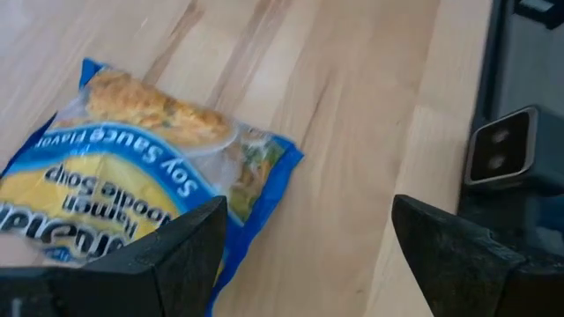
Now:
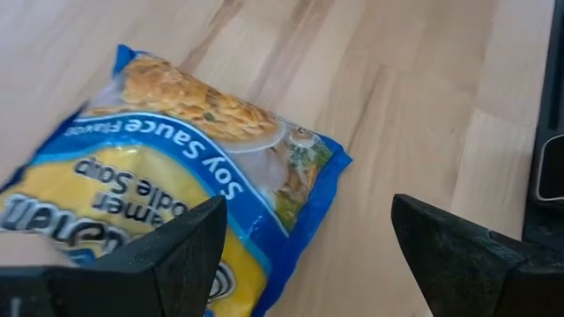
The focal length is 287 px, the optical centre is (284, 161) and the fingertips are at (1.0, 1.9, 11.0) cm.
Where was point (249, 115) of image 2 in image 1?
[204, 121]
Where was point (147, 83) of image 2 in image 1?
[109, 95]
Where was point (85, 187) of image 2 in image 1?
[55, 192]
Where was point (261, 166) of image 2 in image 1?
[215, 166]
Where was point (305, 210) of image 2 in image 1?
[259, 202]
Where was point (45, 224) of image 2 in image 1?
[21, 224]
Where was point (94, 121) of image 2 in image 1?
[62, 132]
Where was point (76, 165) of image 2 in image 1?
[46, 173]
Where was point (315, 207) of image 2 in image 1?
[268, 199]
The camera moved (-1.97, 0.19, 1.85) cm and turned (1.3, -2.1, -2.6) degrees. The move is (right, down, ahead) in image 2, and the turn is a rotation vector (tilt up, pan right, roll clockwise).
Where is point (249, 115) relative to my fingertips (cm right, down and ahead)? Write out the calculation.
In image 1: (204, 121)
Lens distortion: small
Corrected for the turn = (204, 121) rotated by (-1.3, 2.1, 2.6) degrees = (217, 125)
Shift in x = 217 − 249 = -32 px
Pixels from centre = 217 − 284 = -67 px
Depth = (focal length × move right − pixels from centre × move ahead) / shift = (287 × (-1.97) − (-67) × 1.85) / (-32) = (-565.39 − (-123.95)) / (-32) = -441.44 / (-32) = 13.8 cm
Right of the camera = (x − centre x) × depth / focal length = (249 − 284) × 13.8 / 287 = -1.7 cm
Down from the camera = (y − centre y) × depth / focal length = (115 − 161) × 13.8 / 287 = -2.2 cm
From the fingertips = (right, down, depth) − fingertips = (-1.7, -2.2, 13.8) − (1.0, 1.9, 11.0) = (-2.7, -4.1, 2.8) cm
Between the fingers? no
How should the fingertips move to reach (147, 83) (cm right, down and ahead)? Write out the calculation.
In image 1: (109, 95)
Lens distortion: small, but there's too little parallax to triangulate reliably
Estimated depth ≈ 13.2 cm
Right of the camera = (x − centre x) × depth / focal length = (147 − 284) × 13.2 / 287 = -6.3 cm
Down from the camera = (y − centre y) × depth / focal length = (83 − 161) × 13.2 / 287 = -3.6 cm
From the fingertips = (right, down, depth) − fingertips = (-6.3, -3.6, 13.2) − (1.0, 1.9, 11.0) = (-7.3, -5.5, 2.2) cm
Between the fingers? no
